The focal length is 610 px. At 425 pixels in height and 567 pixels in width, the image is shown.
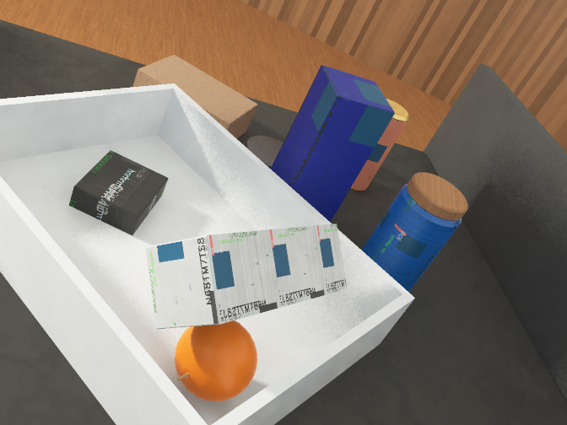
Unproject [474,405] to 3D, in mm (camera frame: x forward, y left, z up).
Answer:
(658, -203, -205)

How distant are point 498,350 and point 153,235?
0.44 meters

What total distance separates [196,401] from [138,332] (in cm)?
8.2

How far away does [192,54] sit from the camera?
2797 millimetres

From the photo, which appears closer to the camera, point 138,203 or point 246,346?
point 246,346

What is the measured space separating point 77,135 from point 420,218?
398 mm

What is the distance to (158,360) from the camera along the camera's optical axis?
1.739 feet

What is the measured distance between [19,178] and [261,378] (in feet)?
1.07

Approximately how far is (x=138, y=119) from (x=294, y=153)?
8.07 inches

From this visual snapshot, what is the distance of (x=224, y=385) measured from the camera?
483 mm

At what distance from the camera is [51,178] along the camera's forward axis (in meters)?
0.66

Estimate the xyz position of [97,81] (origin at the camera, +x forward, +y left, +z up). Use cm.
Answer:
(85.6, 26.1, 18.4)

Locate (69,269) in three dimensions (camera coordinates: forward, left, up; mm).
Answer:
(471, 166, -44)

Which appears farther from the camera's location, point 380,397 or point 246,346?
point 380,397

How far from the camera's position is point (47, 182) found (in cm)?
64.7

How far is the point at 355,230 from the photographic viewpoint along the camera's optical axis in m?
0.83

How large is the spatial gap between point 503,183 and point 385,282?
383 mm

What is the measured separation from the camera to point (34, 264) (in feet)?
1.63

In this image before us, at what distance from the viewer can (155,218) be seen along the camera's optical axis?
0.67 m

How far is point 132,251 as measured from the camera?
0.62m
